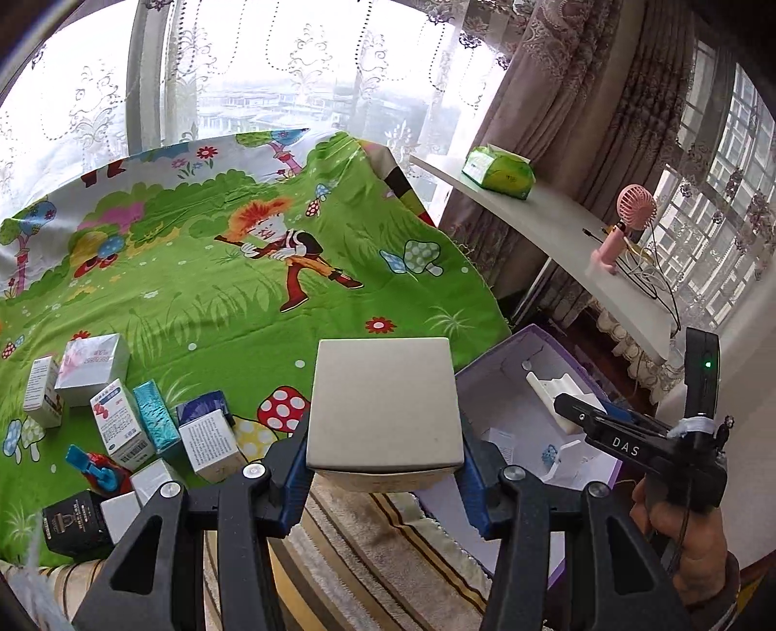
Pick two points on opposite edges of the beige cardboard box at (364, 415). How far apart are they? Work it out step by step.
Actual size ≈ 4.8 cm
Edges: (310, 417), (460, 414)
Apparent size = sqrt((460 - 310)^2 + (417 - 414)^2) = 150 px
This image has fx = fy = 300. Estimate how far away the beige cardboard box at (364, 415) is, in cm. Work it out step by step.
Depth = focal length * actual size / apparent size = 300 * 4.8 / 150 = 9.6 cm
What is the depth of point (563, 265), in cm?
42.0
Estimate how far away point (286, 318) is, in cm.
33.1
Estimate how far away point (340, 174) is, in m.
0.451
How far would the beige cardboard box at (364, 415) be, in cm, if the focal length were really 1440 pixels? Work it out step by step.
Depth = focal length * actual size / apparent size = 1440 * 4.8 / 150 = 46.1 cm
